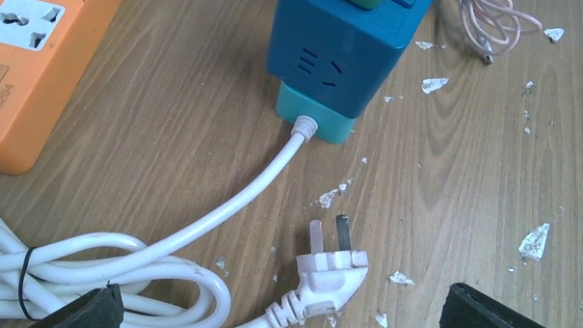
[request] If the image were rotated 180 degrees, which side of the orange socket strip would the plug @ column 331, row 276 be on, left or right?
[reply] Left.
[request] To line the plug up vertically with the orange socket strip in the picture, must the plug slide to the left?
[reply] Yes.
